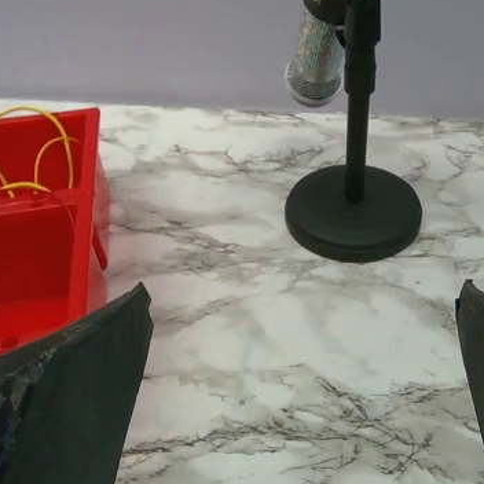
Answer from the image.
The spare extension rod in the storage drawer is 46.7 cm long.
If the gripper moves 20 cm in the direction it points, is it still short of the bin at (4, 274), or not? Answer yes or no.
no
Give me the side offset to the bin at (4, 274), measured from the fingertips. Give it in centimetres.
left: 21.4 cm
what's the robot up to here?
The open gripper is over a tabletop and not holding anything, so the exact task isn't clear.
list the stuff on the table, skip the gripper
sparkly microphone, round-based stand, open bin, thin cable
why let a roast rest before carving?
Resting helps the meat hold on to its juices when it's cut.
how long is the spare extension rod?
The spare extension rod is 46.7 cm long.
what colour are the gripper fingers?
black or very dark grey
